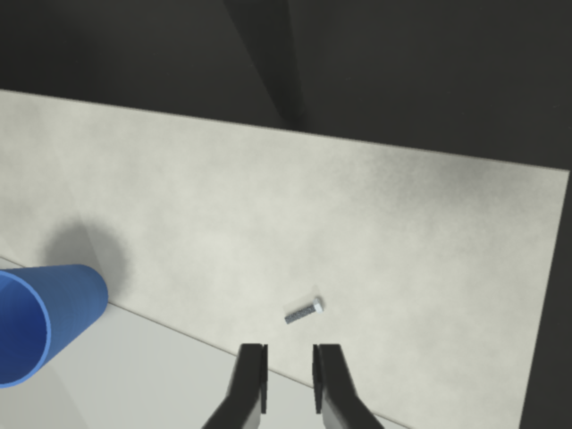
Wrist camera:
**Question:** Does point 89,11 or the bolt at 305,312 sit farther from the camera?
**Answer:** point 89,11

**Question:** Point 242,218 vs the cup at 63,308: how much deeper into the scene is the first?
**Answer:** 7.1 cm

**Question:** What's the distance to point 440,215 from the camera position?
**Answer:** 36.2 cm

